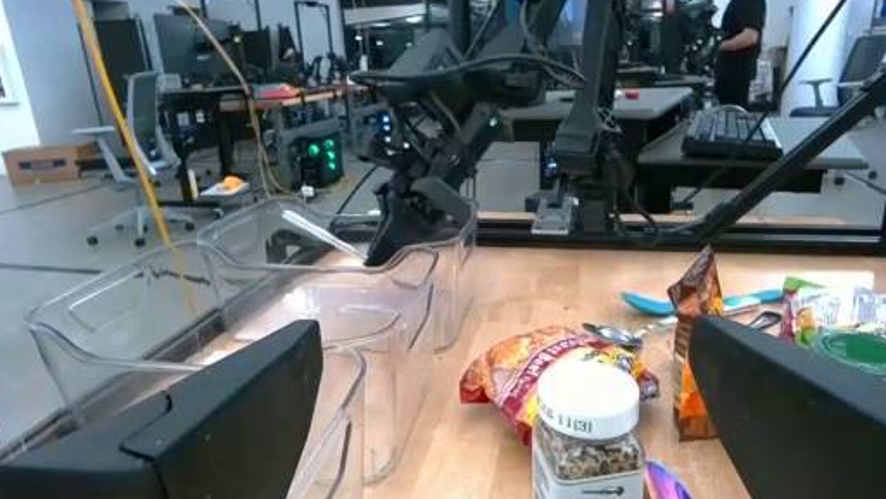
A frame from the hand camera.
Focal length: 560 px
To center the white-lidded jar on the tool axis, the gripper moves 1.9 inches right and 4.5 inches down.
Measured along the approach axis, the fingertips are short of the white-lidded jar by 3.8 inches.
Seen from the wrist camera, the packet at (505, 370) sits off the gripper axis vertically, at 6.9 inches down.
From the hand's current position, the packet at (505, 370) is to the right.
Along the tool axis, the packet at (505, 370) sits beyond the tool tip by 10.1 inches.
